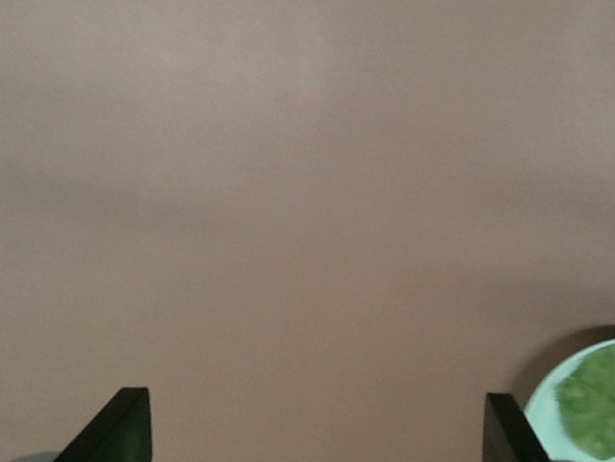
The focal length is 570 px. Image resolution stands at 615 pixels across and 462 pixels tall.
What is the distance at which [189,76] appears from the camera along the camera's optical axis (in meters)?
0.495

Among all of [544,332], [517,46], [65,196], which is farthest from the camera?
[65,196]

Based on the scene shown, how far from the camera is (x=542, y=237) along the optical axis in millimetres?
470

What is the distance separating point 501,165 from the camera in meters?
0.464

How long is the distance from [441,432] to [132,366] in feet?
0.983

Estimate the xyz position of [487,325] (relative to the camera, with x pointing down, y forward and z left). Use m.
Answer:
(0.083, 0.494, -0.159)

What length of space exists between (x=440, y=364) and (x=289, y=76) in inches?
11.31

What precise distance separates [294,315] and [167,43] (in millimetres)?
264

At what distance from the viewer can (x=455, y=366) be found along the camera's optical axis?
1.663ft

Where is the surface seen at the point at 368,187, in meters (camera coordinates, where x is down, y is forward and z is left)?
(-0.038, 0.487, -0.054)

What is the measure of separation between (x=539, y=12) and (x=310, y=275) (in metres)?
0.294

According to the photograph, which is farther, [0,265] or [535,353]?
[0,265]

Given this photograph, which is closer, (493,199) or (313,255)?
(493,199)

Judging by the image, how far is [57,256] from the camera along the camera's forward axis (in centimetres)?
55.2

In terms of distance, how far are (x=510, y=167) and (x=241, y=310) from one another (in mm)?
271

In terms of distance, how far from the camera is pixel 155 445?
1.888ft

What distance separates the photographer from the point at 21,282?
22.20 inches

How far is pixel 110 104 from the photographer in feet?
1.679

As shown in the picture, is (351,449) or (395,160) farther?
(351,449)

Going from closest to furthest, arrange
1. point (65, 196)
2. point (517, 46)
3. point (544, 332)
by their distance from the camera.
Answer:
point (517, 46)
point (544, 332)
point (65, 196)

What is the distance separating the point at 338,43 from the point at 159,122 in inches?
6.76

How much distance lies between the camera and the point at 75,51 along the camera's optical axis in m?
0.508

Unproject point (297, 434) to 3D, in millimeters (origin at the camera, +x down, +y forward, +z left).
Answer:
(193, 547, 9)
